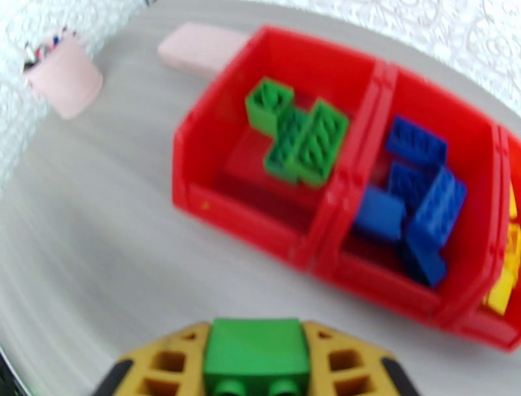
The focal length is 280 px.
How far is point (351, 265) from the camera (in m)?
0.170
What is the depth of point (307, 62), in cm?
22.7
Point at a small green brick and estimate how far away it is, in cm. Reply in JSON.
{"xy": [270, 101], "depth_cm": 23.1}
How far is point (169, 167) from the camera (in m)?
0.265
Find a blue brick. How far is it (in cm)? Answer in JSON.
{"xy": [411, 142], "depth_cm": 22.0}
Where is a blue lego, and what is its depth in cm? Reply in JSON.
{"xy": [433, 221], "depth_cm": 16.5}
